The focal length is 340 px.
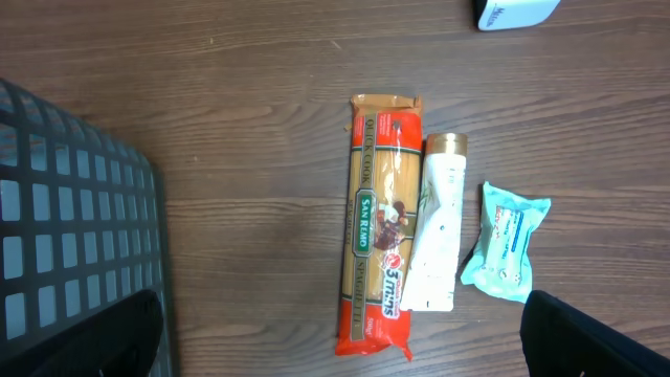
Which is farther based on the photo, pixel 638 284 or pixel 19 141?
pixel 638 284

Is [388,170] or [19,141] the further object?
[388,170]

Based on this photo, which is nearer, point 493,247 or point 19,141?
point 19,141

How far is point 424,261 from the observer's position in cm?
39.3

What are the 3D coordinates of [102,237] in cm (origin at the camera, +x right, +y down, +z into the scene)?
(-21.6, 4.4, 31.1)

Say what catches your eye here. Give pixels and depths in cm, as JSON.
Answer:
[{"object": "pasta bag", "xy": [373, 219], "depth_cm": 40.2}]

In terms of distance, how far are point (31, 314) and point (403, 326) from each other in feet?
1.106

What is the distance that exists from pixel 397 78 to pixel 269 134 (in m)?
0.186

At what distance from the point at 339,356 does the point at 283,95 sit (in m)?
0.347

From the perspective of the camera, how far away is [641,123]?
428 mm

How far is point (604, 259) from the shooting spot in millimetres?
418

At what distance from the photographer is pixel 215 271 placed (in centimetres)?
44.4

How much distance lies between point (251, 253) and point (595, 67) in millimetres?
509

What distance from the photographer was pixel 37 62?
482mm

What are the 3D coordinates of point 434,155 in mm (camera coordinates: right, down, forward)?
(115, -39, 396)

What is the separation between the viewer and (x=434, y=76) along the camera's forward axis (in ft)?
1.470

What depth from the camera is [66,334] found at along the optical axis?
67mm

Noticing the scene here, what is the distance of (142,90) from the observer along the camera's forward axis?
1.539 ft
